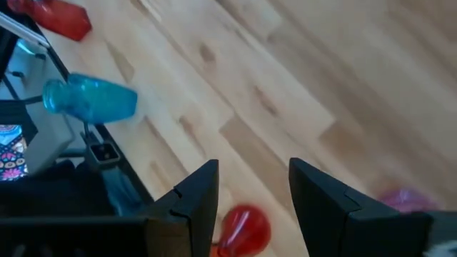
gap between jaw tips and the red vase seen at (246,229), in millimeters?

220 millimeters

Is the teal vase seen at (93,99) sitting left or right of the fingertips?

Left

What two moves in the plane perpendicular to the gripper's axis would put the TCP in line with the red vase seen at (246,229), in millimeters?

7 millimeters to the right / 171 millimeters down

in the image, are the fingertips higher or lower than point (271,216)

Higher

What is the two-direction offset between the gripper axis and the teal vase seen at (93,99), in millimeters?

216 millimeters to the left / 23 millimeters down

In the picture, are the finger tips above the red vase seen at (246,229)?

Yes

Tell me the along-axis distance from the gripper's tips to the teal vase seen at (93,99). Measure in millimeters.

233 millimeters

